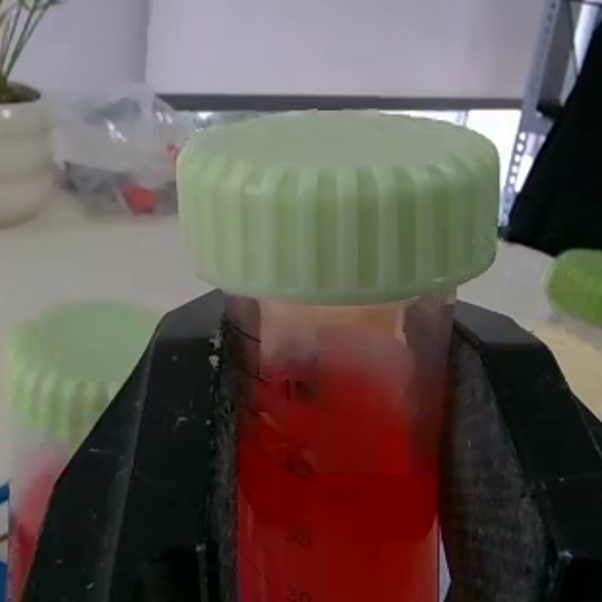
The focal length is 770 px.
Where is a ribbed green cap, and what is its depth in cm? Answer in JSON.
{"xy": [304, 208], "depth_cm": 7.1}
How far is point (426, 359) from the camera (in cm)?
8.1
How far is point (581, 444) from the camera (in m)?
0.066
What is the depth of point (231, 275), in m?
0.076
